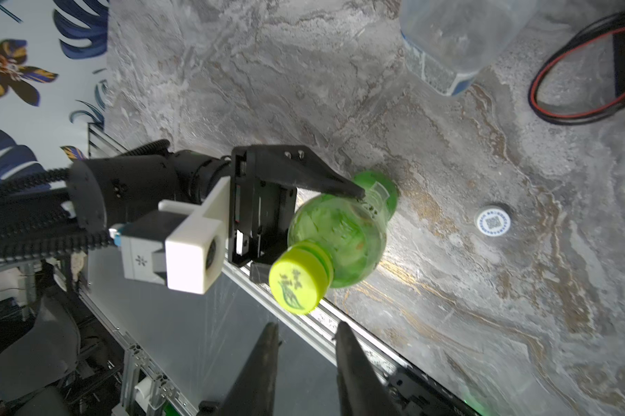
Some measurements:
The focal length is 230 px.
### If I poke the right side of the green bottle at (333,254), as seen in the image, does it move closer to the white cap at (493,218)?
No.

### A robot ignoring depth compares the image sizes of the white cap at (493,218) and the yellow cap at (301,272). Would it overestimate or underestimate the true size of the yellow cap at (301,272) relative to the white cap at (493,218)?
Overestimate.

### If the photo were rotated 180 degrees, would the yellow cap at (301,272) be to the right or left of the white cap at (493,218)?
Right.

### If the arm drove the camera straight at either of the white cap at (493,218) or the green bottle at (333,254) at the same speed, which would leave less time to stop before impact?
The green bottle.

